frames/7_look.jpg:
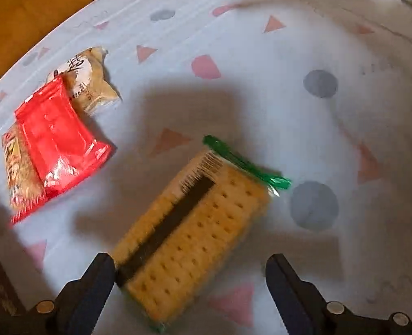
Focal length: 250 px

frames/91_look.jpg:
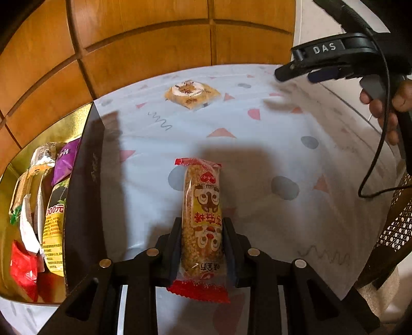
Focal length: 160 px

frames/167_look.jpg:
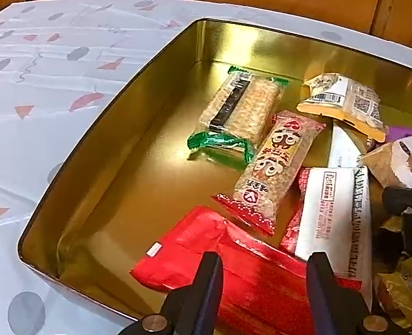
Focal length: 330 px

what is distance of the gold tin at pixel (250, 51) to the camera 0.319 m or so.
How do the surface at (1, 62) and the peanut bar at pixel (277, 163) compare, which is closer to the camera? The nearer one is the peanut bar at pixel (277, 163).
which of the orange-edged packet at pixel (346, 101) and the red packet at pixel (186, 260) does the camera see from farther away The orange-edged packet.
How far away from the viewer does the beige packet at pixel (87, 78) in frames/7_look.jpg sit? Depth: 0.192 m.
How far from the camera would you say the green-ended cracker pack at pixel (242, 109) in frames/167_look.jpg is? It's roughly 0.254 m from the lens.
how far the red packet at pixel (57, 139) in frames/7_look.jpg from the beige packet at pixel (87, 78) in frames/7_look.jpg Roughly 0.065 m in a straight line.
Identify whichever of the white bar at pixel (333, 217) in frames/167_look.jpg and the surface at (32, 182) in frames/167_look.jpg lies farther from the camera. the surface at (32, 182) in frames/167_look.jpg
